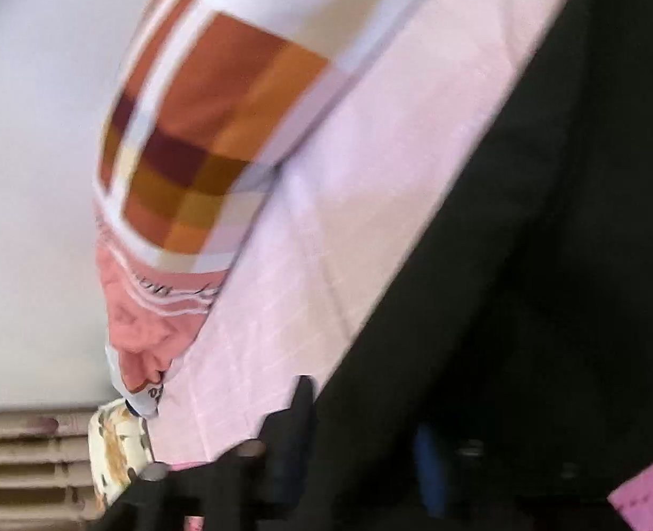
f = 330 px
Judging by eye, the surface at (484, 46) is 101 mm from the camera.
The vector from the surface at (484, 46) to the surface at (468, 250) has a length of 91 mm.
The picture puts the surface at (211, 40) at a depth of 105 mm.
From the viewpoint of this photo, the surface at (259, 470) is 64 mm away.
